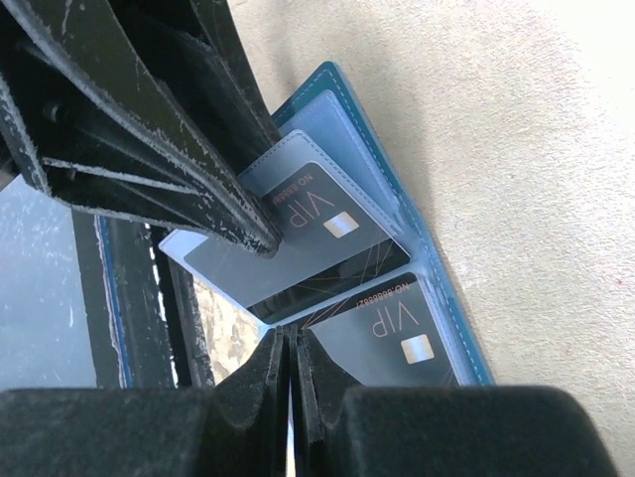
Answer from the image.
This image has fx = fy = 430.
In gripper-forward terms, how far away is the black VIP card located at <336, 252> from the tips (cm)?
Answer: 3.3 cm
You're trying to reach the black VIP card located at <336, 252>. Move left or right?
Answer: right
